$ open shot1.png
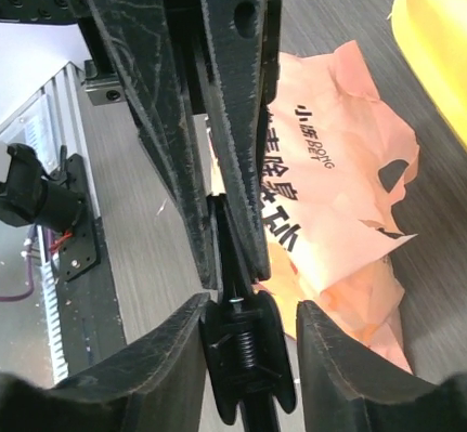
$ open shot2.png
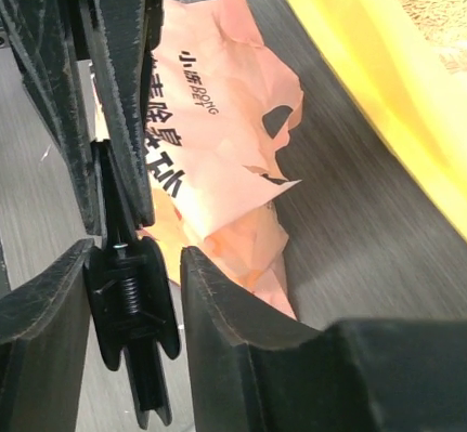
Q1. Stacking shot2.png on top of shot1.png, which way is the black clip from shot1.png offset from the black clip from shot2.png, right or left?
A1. right

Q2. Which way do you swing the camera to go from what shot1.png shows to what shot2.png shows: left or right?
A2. right

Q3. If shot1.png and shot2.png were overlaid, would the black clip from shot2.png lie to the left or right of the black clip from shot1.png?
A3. left

